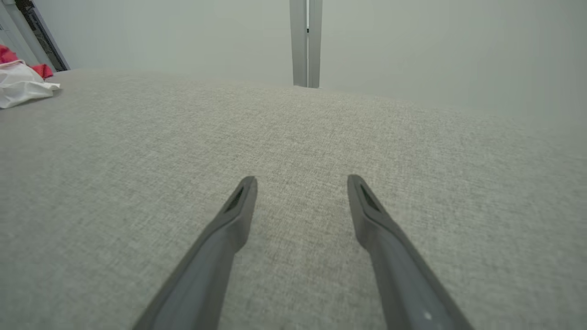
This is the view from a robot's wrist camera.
the vertical metal strip at (301, 43) camera distance - 556 mm
spatial distance the vertical metal strip at (301, 43) to the surface at (120, 78) - 409 mm
depth excess of the surface at (159, 282) over the surface at (408, 252) - 24 mm
